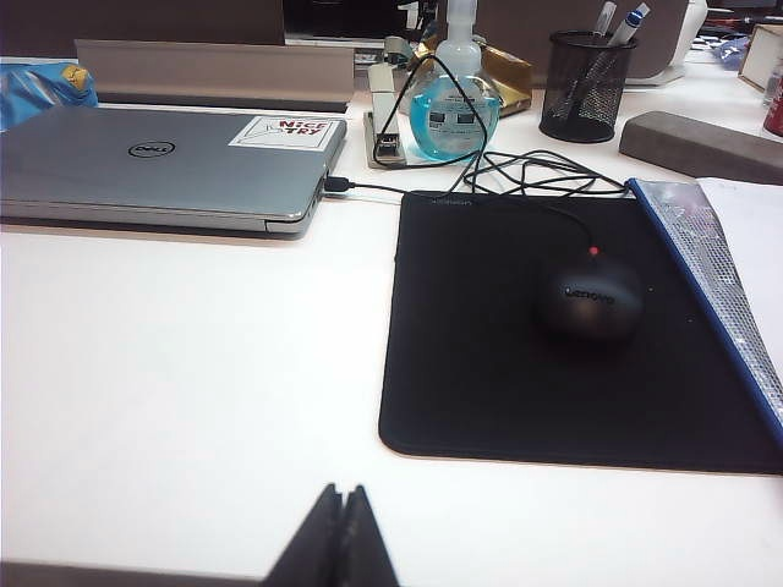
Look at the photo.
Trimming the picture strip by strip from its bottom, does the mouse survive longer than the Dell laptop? No
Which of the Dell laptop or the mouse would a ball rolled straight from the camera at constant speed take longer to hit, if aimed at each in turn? The Dell laptop
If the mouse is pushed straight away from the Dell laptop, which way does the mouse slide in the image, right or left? Right
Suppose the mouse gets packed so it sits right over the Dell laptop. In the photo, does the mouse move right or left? Left
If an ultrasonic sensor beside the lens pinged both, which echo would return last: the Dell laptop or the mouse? The Dell laptop
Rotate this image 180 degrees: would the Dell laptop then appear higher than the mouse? No
